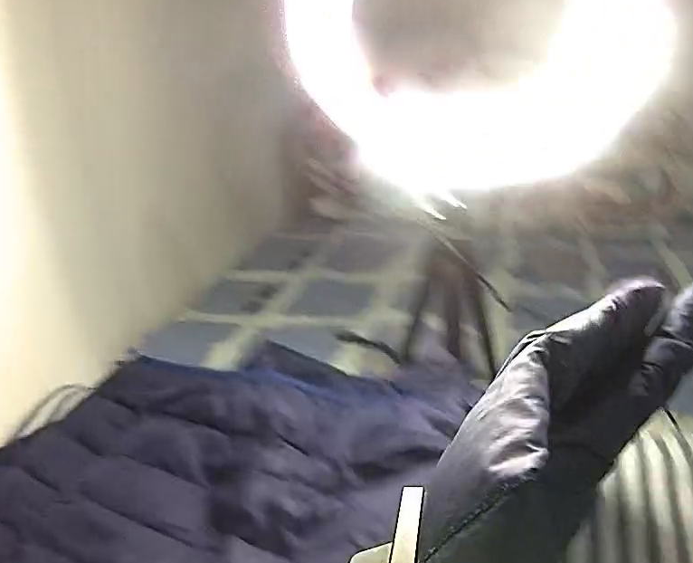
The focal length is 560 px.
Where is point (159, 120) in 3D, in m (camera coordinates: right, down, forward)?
(-0.259, -0.221, 0.711)

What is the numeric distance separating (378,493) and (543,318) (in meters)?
0.368

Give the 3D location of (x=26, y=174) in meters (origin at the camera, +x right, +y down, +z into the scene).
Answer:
(-0.338, -0.121, 0.509)

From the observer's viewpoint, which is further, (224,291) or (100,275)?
(224,291)

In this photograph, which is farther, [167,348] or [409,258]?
[409,258]

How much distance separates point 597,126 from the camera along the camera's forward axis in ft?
1.188

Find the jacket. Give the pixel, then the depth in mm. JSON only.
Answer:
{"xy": [172, 483], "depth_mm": 399}

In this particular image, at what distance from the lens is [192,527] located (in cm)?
35.9

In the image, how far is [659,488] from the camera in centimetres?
34.0

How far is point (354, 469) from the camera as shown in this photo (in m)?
0.400

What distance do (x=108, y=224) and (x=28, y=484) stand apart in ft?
1.082

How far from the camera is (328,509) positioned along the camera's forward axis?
0.366m

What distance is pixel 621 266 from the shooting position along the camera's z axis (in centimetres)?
77.5

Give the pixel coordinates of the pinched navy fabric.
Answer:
[534,447]

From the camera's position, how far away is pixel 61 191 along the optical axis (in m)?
0.558

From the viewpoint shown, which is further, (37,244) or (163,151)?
(163,151)

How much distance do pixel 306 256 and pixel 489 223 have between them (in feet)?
1.115

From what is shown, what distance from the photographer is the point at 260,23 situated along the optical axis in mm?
921

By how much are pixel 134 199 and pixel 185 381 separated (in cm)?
30.2
